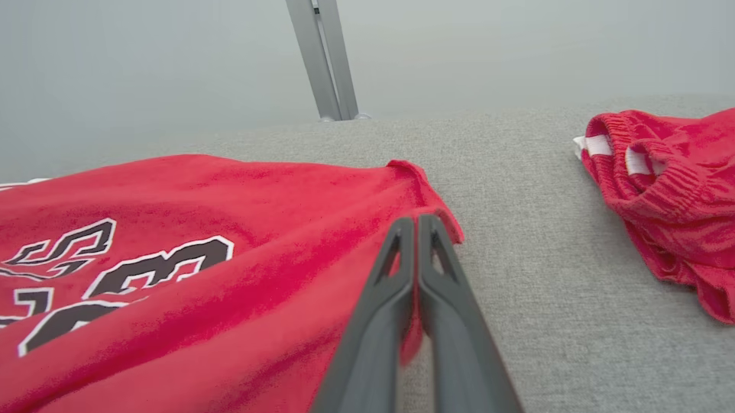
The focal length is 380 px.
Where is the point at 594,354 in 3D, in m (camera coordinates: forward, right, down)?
(0.155, 0.097, 0.064)

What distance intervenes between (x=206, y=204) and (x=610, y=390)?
9.32 inches

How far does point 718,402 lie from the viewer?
0.430ft

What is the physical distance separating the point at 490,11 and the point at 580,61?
0.555 ft

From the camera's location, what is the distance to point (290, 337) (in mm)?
157

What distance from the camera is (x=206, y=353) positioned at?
16.1 centimetres

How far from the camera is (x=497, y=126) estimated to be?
1.093 feet

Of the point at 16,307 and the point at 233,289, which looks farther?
the point at 16,307

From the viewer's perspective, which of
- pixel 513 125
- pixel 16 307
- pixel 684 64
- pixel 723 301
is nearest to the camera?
pixel 723 301

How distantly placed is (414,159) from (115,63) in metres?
0.684

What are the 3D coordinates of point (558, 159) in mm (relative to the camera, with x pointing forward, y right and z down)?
(270, 143, -35)

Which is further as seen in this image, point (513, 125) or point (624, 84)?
point (624, 84)

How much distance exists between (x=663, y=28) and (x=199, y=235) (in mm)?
685

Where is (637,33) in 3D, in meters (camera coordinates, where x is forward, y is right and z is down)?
(0.533, 0.415, -0.268)

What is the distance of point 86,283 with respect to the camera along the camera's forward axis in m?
0.222

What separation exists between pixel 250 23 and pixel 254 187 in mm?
482

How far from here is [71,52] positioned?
713 millimetres

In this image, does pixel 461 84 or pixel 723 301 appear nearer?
pixel 723 301

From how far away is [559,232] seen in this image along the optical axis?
0.211 metres

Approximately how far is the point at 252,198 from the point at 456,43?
0.478 metres

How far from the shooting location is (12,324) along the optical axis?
0.192 meters

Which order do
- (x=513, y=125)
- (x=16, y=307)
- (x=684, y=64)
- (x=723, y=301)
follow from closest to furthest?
(x=723, y=301) < (x=16, y=307) < (x=513, y=125) < (x=684, y=64)

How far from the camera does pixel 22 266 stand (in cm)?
23.8
